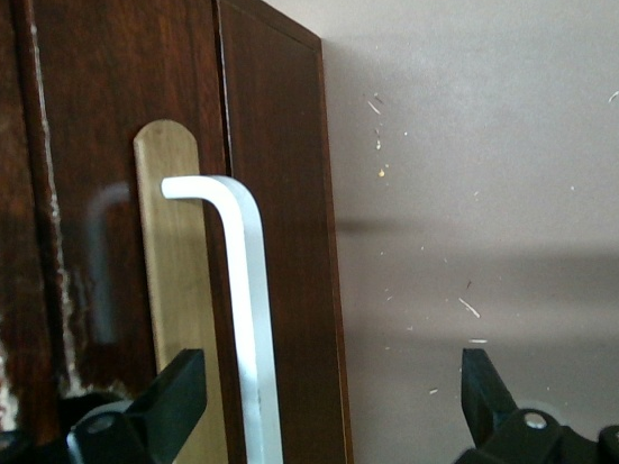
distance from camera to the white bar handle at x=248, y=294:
141 mm
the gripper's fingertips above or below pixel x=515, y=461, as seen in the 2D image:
above
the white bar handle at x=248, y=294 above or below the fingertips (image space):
above
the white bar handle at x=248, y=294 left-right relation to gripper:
left
